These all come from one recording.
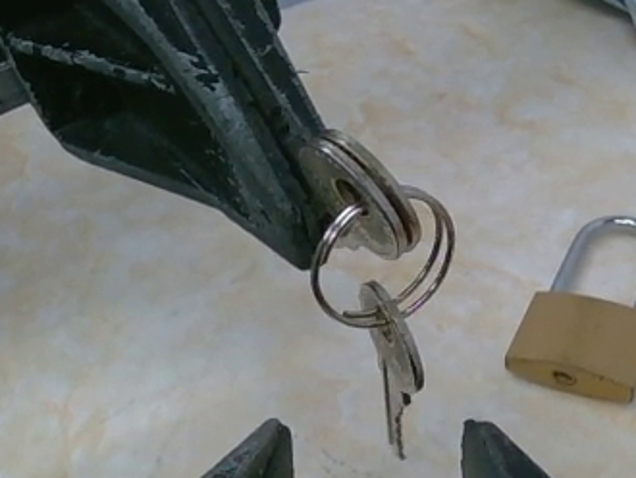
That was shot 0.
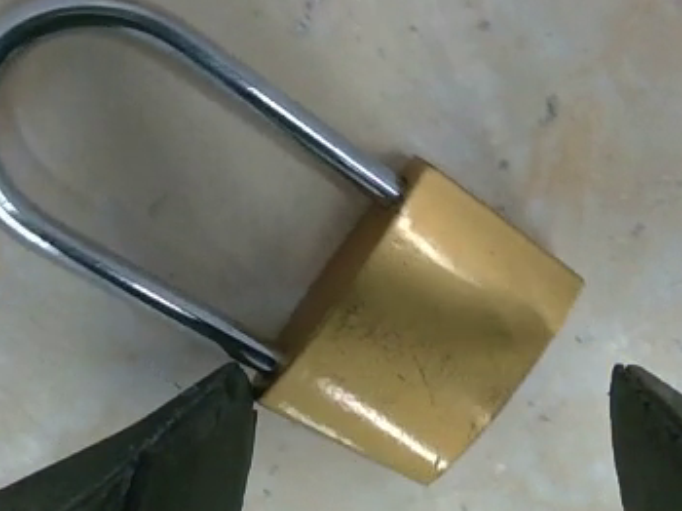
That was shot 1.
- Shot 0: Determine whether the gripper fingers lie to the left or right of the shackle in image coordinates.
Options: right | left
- left
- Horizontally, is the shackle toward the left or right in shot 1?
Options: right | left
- left
